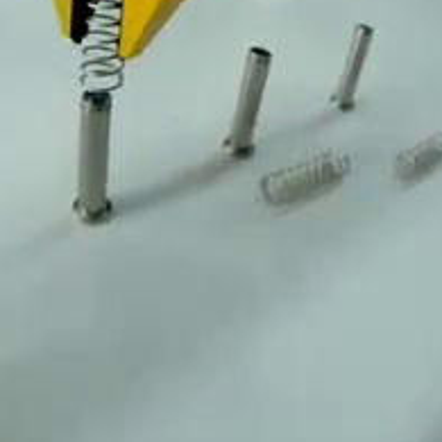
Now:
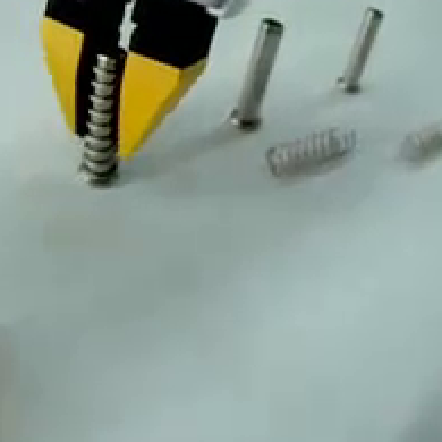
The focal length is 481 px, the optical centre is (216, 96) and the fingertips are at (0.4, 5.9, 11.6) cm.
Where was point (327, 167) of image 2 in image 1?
[322, 191]
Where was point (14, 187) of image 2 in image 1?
[11, 224]
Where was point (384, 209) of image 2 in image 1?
[382, 226]
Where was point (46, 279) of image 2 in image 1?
[45, 314]
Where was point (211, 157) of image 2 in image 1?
[206, 189]
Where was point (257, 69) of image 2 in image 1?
[246, 99]
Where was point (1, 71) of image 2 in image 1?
out of view
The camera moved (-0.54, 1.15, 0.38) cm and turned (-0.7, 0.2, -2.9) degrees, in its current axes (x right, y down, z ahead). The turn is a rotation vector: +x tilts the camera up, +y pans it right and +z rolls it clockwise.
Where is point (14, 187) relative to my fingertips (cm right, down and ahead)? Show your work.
In image 1: (11, 224)
Lens distortion: too large to triangulate
Depth ≈ 18.0 cm
Right of the camera ≈ -8.2 cm
Down from the camera ≈ 3.7 cm
Offset = (right, down, depth) - fingertips = (-8.2, 3.7, 18.0) - (0.4, 5.9, 11.6) = (-8.6, -2.2, 6.4) cm
Between the fingers? no
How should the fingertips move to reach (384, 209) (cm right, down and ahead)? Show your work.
In image 1: (382, 226)
Lens distortion: too large to triangulate
Depth ≈ 21.9 cm
Right of the camera ≈ 8.1 cm
Down from the camera ≈ 5.5 cm
Offset = (right, down, depth) - fingertips = (8.1, 5.5, 21.9) - (0.4, 5.9, 11.6) = (7.7, -0.4, 10.3) cm
Between the fingers? no
